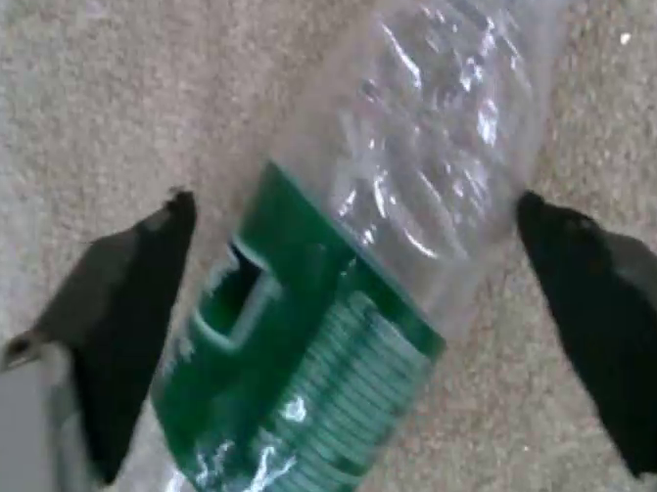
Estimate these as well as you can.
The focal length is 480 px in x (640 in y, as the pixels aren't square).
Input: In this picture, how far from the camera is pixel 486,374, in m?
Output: 0.173 meters
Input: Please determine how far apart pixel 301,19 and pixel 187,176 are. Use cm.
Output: 5.5 centimeters
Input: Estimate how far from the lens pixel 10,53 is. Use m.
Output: 0.154 meters
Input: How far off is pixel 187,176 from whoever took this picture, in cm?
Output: 16.1 centimeters
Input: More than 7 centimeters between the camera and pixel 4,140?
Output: yes
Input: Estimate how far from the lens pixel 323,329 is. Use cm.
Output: 11.5 centimeters
